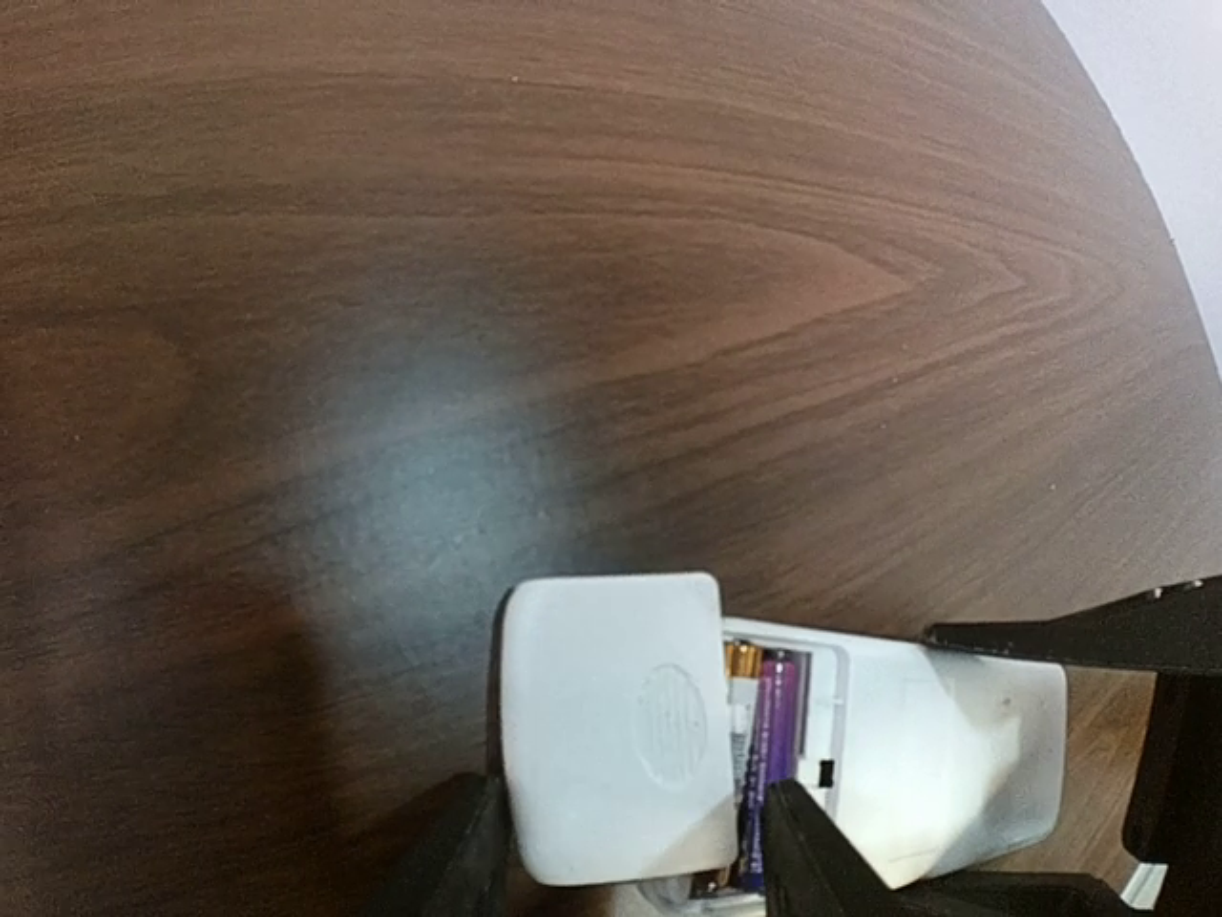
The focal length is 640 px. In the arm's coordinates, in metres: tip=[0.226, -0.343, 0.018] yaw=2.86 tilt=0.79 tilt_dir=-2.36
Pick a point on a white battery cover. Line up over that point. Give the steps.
White battery cover: at (611, 717)
Going straight down, the gripper lands at: (634, 810)
Error right in the image ≈ -0.003 m
Error up in the image ≈ 0.016 m
Image right, in the arm's axes = (cos(yaw), sin(yaw)) = (cos(2.86), sin(2.86)) = (-0.961, 0.278)
Image up, in the arm's axes = (-sin(yaw), cos(yaw)) = (-0.278, -0.961)
Move = error right × image right + error up × image up = -0.003 × (-0.961, 0.278) + 0.016 × (-0.278, -0.961) = (-0.002, -0.016) m
New position = tip + move = (0.226, -0.343) + (-0.002, -0.016) = (0.224, -0.359) m
Length of the move = √((-0.002)² + (-0.016)²) = 0.016 m
Already lined up (within 0.02 m)? 0.016 < 0.02, so yes
